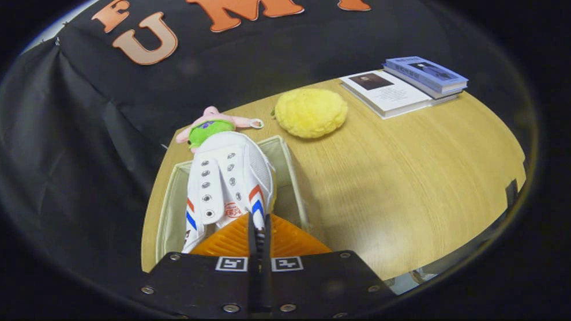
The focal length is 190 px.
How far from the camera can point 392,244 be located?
0.781 feet

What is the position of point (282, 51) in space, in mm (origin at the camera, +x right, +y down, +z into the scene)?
(4, -475, 606)

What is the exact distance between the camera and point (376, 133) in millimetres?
397

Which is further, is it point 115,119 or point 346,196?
point 115,119

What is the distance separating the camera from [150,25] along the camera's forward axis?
37.8 centimetres

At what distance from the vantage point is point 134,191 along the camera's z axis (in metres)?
0.705

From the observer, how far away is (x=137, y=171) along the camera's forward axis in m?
0.739

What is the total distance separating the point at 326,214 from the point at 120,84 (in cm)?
95.8

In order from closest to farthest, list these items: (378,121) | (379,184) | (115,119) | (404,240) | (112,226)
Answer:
(404,240) → (379,184) → (378,121) → (112,226) → (115,119)

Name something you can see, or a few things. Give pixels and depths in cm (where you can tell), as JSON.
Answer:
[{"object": "open beige fabric storage box", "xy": [290, 177]}, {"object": "light wooden table", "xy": [405, 189], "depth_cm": 29.1}, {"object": "yellow knitted round cushion", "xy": [311, 112], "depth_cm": 36.9}]

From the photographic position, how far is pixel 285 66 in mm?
663

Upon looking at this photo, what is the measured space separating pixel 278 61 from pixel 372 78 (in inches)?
14.27

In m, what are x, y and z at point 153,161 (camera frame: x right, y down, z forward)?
(-0.701, 0.013, 0.832)

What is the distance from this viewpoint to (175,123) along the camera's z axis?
787 mm

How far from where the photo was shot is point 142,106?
2.153ft

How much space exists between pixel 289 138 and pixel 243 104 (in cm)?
42.5

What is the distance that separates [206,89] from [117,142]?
54.6 cm

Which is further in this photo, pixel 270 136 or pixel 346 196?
pixel 270 136
